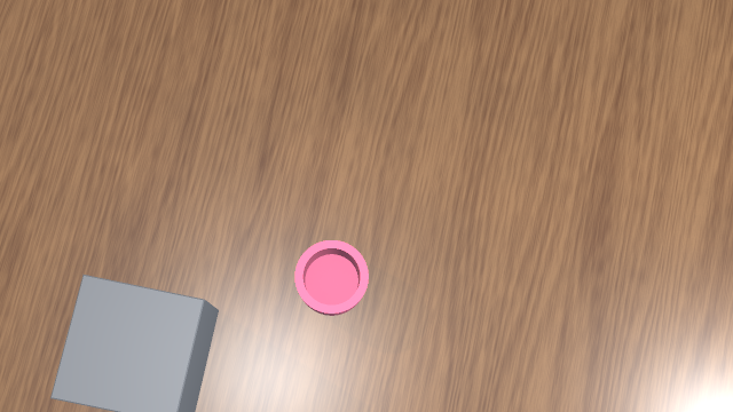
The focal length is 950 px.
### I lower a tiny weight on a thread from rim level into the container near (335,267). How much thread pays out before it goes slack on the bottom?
16 mm.

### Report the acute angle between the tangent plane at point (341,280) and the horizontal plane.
0°.

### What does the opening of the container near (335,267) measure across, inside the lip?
26 mm.

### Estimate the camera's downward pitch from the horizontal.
78°.

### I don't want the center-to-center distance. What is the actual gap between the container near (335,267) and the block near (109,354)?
38 mm.

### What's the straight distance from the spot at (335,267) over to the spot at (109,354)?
113 mm.

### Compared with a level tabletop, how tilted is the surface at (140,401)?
0°.

